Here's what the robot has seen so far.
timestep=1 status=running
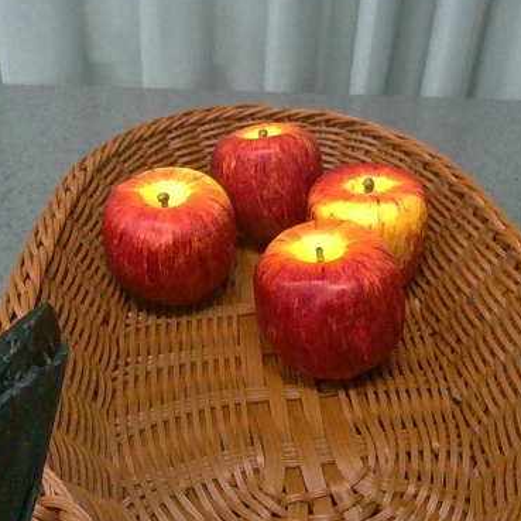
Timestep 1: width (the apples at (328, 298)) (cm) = 6.7
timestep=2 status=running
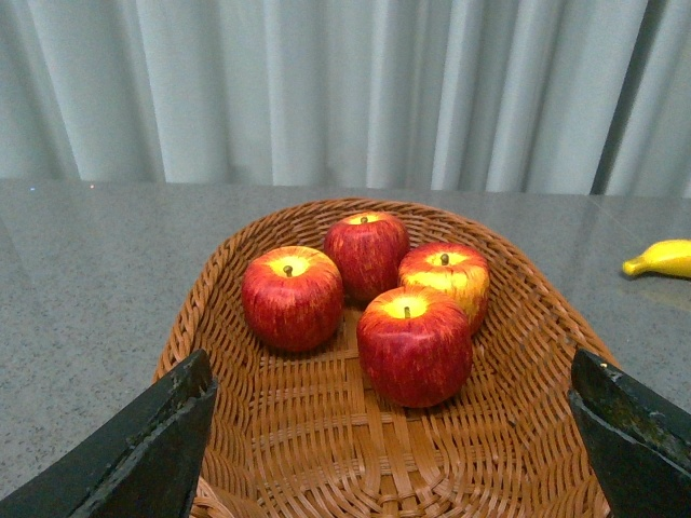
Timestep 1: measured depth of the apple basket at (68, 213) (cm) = 29.6
